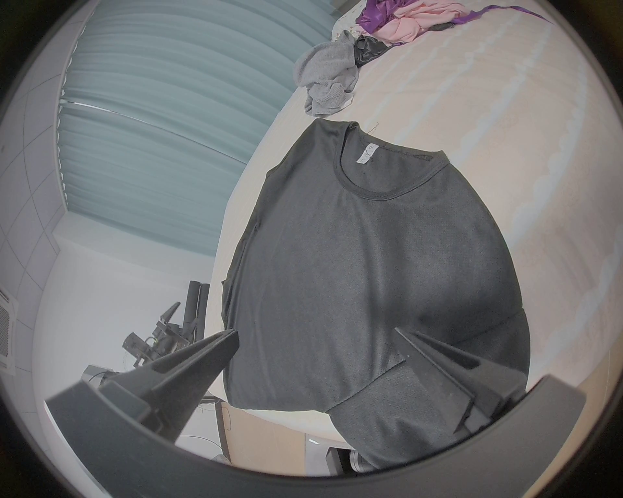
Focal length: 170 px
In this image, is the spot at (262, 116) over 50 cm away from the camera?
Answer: yes
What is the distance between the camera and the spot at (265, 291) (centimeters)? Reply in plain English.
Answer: Looks like 30.3 cm.
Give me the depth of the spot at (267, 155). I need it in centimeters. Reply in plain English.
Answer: 66.7 cm from the camera.
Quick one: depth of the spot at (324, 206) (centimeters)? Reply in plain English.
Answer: 23.2 cm, roughly.
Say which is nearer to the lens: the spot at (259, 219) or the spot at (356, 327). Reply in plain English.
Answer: It's the spot at (356, 327).
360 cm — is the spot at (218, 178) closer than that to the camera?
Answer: yes
